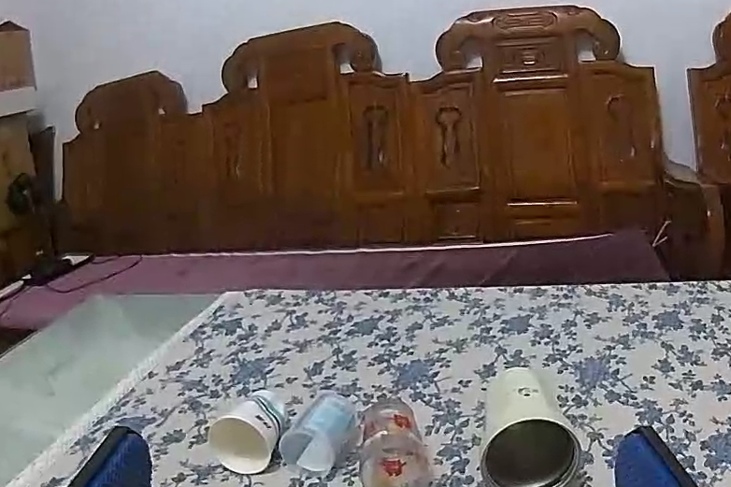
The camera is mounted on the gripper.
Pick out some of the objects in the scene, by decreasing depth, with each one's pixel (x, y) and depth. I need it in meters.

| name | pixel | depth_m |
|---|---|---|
| brown wooden sofa | [533, 123] | 1.519 |
| brown wooden armchair | [570, 132] | 1.491 |
| white paper cup | [244, 439] | 0.567 |

